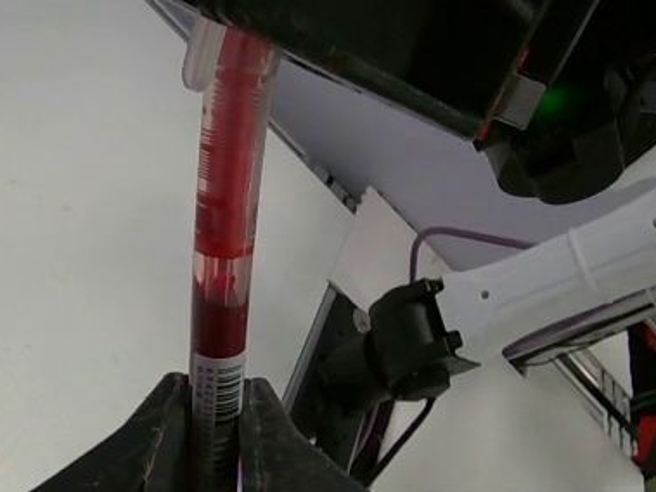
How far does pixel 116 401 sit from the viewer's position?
0.46m

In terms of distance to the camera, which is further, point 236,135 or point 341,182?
point 341,182

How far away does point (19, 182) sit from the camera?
48.7cm

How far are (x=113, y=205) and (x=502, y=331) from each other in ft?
1.05

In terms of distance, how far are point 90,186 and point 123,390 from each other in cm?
17.3

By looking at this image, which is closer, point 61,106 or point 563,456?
point 61,106

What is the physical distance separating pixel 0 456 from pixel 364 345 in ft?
1.01

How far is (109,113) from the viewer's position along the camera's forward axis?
593 mm

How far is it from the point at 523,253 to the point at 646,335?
1079mm

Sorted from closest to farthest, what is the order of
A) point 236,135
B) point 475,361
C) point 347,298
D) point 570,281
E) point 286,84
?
point 236,135, point 570,281, point 475,361, point 347,298, point 286,84

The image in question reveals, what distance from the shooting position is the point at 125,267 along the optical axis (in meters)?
0.52

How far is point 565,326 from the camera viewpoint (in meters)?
0.86

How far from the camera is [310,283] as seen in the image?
683mm

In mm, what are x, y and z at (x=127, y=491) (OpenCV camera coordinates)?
(-24, 30, 78)

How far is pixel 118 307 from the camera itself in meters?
0.50

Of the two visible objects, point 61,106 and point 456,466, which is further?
point 456,466

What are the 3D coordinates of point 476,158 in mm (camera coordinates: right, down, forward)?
(166, -97, 805)

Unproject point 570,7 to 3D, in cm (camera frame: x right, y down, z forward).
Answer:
(4.9, -4.8, 15.0)

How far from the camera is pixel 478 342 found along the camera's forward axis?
0.52 meters

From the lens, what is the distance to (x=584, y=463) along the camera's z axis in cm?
92.5

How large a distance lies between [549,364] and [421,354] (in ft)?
1.74

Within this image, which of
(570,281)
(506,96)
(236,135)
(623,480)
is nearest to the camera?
(236,135)

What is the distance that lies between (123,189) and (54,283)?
0.12 metres
